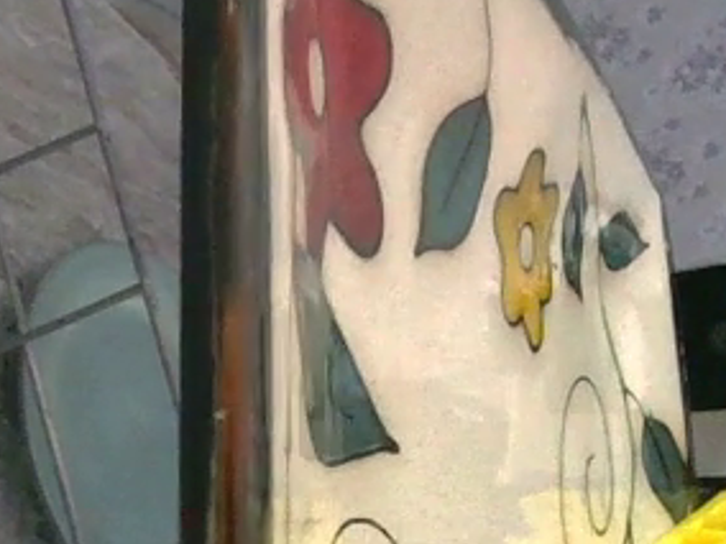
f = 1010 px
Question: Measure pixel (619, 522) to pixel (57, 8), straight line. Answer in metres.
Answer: 0.544 metres

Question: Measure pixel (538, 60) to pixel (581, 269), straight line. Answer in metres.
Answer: 0.048 metres

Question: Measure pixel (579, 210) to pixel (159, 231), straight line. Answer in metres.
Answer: 0.493 metres

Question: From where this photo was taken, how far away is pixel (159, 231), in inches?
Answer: 26.0 inches

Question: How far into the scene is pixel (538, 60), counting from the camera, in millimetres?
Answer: 173 millimetres

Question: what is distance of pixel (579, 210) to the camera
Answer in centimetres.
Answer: 20.1 centimetres

